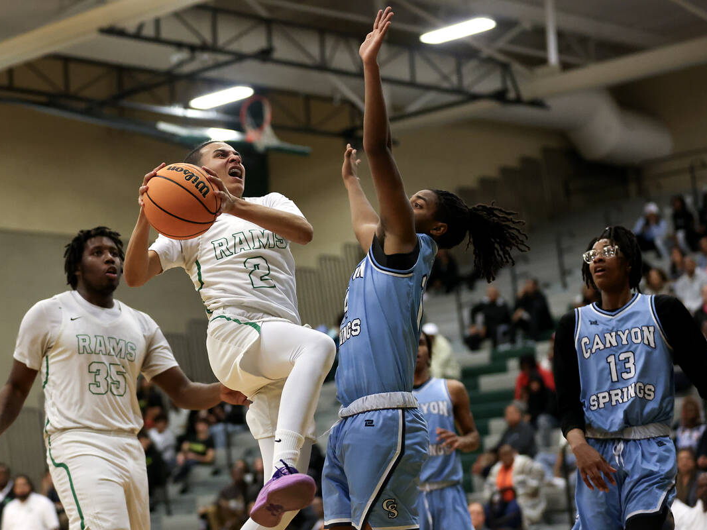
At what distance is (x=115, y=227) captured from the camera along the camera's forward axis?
1938 centimetres

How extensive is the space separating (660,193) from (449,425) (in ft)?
61.5

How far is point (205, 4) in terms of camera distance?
16564mm

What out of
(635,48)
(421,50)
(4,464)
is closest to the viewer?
(4,464)

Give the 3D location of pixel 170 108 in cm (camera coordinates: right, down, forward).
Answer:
(-310, -264, 1749)

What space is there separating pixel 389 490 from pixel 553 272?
16.8 m

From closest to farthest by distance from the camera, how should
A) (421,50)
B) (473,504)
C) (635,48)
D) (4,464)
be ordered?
(473,504), (4,464), (421,50), (635,48)

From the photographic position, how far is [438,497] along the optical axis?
6.97m

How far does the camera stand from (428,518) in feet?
22.7

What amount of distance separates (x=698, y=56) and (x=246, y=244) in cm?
1483

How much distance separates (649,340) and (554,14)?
1377 centimetres

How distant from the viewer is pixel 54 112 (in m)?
17.4

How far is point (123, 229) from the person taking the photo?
19569 mm

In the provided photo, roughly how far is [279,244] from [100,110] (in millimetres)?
13962

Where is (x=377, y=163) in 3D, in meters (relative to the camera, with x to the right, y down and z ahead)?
(0.10, -0.42, 4.32)

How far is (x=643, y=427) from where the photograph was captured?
4.96m

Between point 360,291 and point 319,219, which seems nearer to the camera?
point 360,291

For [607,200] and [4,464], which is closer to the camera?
[4,464]

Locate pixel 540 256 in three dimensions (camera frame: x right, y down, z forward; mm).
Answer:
(3991, -191, 22148)

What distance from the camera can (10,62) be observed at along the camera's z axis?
15356 millimetres

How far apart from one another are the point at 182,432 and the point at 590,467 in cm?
1311

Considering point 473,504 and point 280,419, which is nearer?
point 280,419

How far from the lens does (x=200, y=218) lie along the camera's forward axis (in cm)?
443
